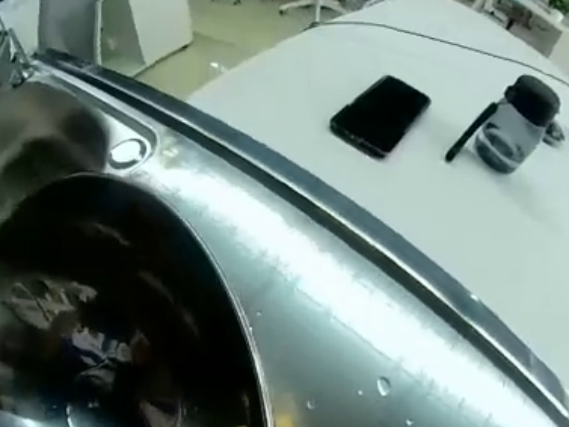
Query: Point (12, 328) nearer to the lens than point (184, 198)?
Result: Yes.
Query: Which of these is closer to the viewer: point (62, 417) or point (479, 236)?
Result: Point (62, 417).
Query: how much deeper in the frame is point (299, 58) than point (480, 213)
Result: 0.129 m.
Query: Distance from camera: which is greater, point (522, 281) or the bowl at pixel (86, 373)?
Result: Point (522, 281).
